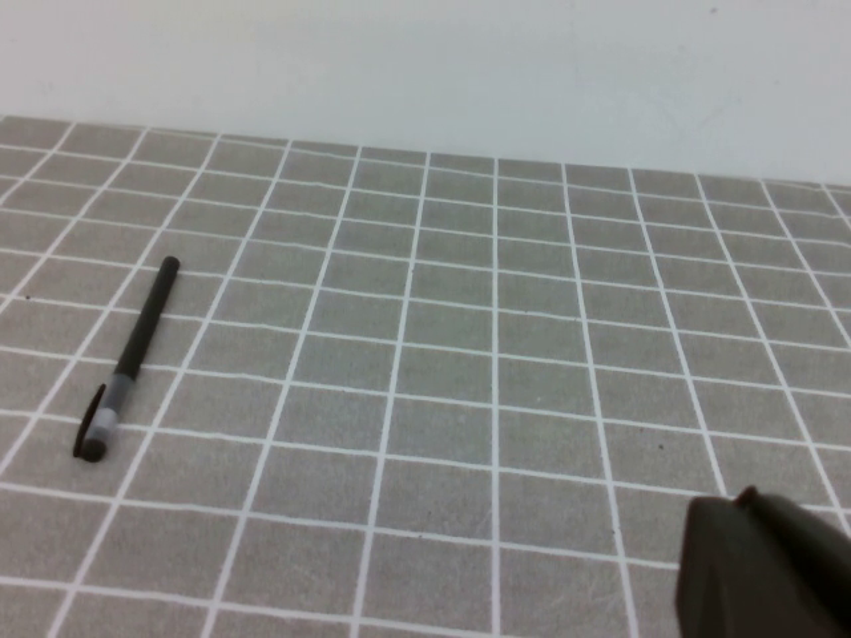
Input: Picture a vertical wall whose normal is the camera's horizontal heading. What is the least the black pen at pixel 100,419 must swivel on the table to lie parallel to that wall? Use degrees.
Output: 89
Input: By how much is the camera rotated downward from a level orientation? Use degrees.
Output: 37
